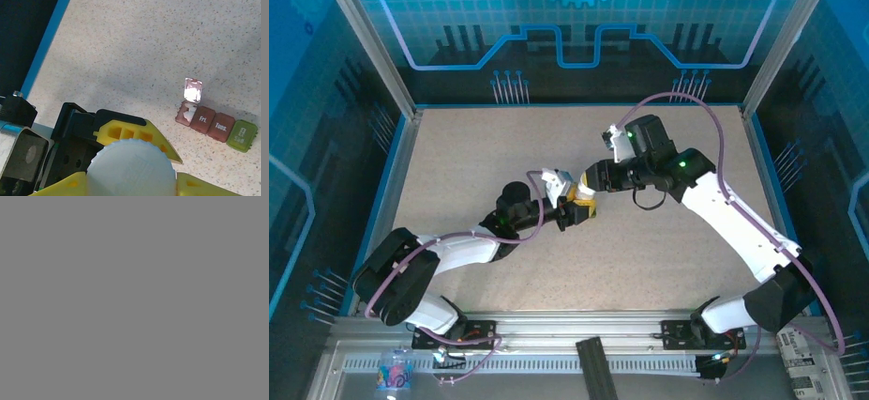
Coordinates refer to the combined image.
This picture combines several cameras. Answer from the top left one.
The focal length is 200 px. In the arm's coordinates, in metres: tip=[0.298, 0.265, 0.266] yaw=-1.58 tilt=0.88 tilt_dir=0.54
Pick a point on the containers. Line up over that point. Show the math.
Containers: pixel (217, 125)
Where the gripper would land: (133, 185)
Gap right in the image ≈ 0.004 m
Gap up in the image ≈ 0.063 m
Image right, in the arm's axes = (cos(yaw), sin(yaw)) = (cos(-1.58), sin(-1.58)) = (-0.009, -1.000)
Image up, in the arm's axes = (-sin(yaw), cos(yaw)) = (1.000, -0.009)
Move = gap right × image right + gap up × image up = 0.004 × (-0.009, -1.000) + 0.063 × (1.000, -0.009) = (0.063, -0.005) m
Goal = tip + move = (0.298, 0.265) + (0.063, -0.005) = (0.361, 0.260) m
Length of the move = √(0.063² + (-0.005)²) = 0.063 m
Lined up before the move (within 0.02 m)? 0.063 ≥ 0.02, so no
